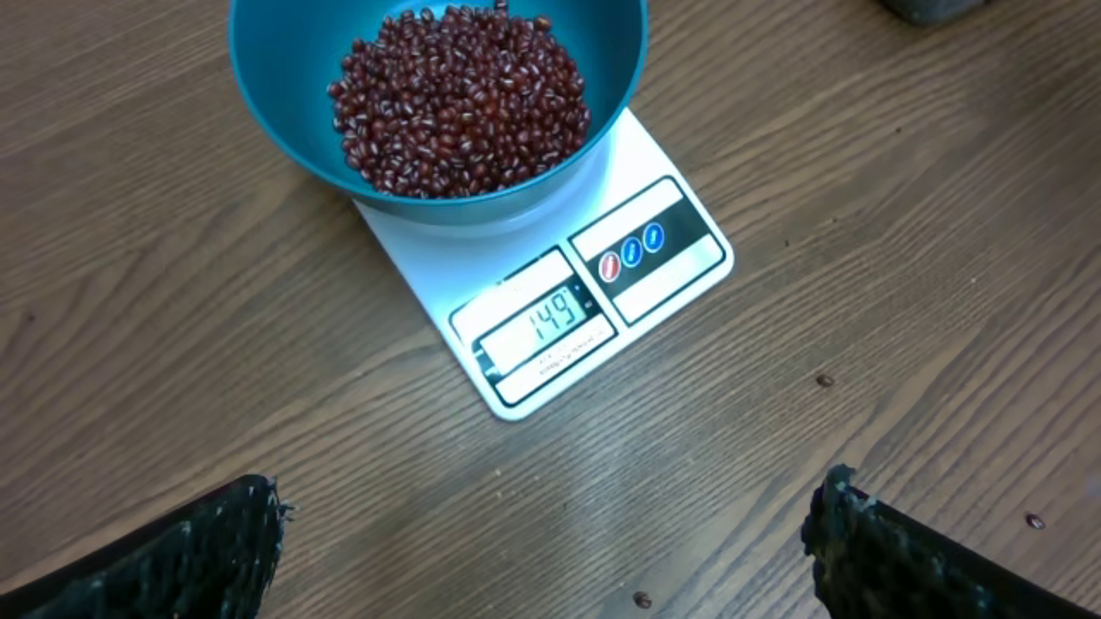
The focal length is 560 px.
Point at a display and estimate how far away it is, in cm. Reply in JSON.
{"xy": [537, 327], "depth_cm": 28.1}
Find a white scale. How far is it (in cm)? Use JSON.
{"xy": [544, 286], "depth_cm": 28.4}
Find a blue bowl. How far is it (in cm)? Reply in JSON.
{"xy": [293, 35], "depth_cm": 24.8}
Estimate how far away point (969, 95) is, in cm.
34.6
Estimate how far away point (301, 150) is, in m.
0.228
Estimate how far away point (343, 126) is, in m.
0.271
